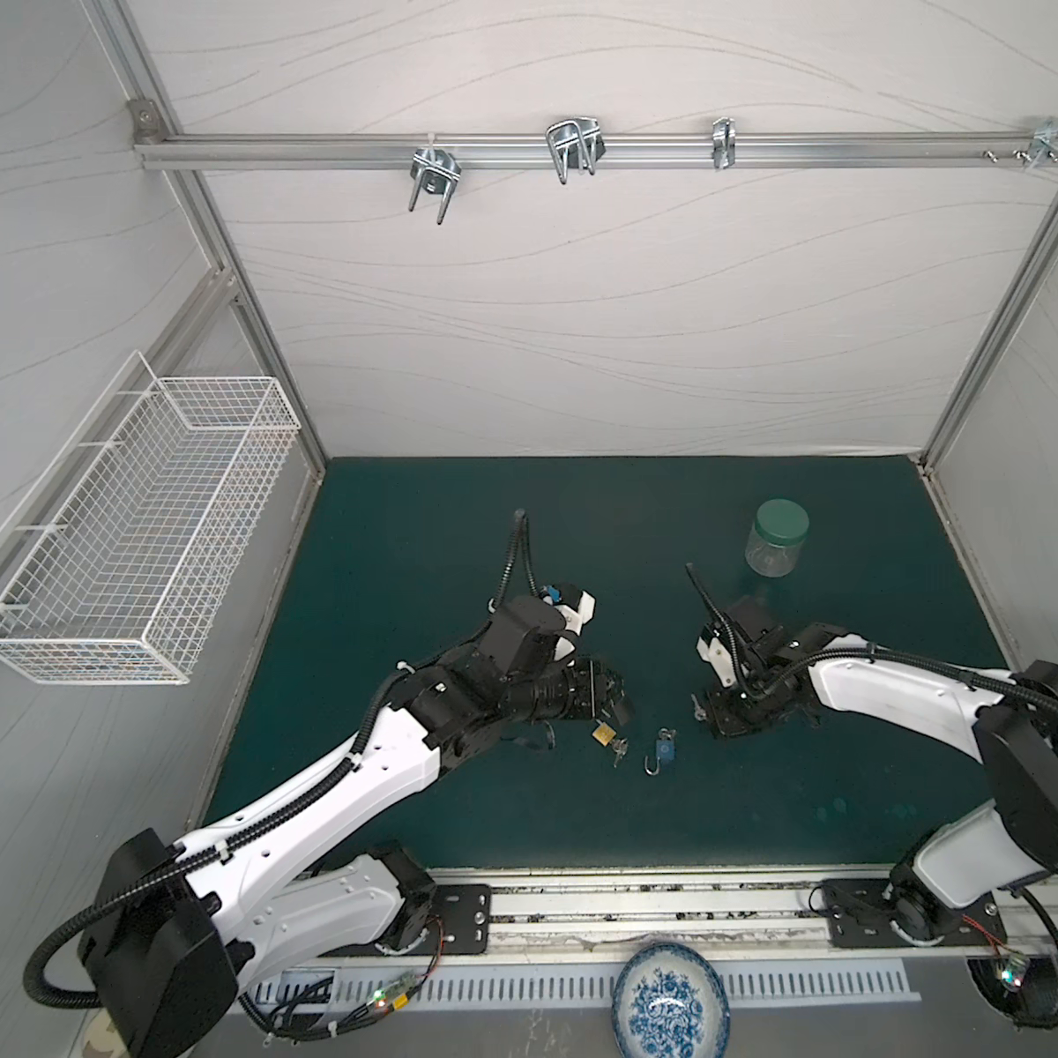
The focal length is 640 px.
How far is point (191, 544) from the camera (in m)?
0.609
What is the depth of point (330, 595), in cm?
104.0
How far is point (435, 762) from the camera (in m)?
0.523
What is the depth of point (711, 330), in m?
1.022
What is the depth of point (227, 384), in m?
0.776
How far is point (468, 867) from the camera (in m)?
0.791
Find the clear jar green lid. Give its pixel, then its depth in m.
(781, 525), 1.011 m
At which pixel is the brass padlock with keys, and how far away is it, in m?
(602, 733), 0.890 m
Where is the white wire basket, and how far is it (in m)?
(123, 556), 0.699 m
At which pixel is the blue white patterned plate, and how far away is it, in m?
(669, 1000), 0.696 m
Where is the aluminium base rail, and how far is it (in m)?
(547, 912), 0.768 m
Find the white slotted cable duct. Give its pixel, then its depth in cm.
(391, 985), 69.8 cm
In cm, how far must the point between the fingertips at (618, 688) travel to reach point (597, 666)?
10.6
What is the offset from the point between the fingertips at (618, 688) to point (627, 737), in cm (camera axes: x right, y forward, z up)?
1.5, 12.1, -10.0
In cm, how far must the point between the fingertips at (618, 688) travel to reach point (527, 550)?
20.6
